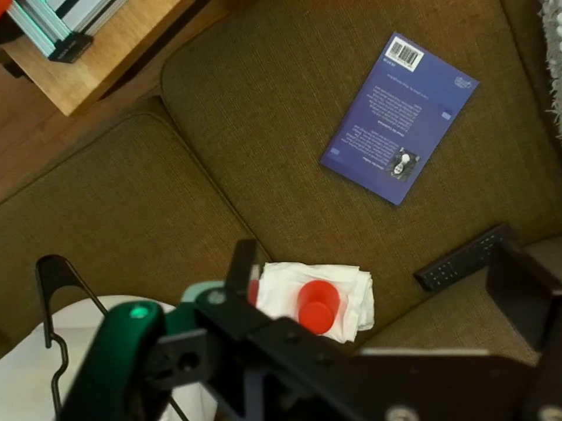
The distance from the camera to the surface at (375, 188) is 0.725 m.
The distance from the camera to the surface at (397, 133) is 0.694 m.
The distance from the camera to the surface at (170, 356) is 0.111 m.
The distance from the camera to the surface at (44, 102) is 1.305 m.
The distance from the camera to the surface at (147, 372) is 0.094 m.
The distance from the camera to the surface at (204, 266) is 0.799 m.
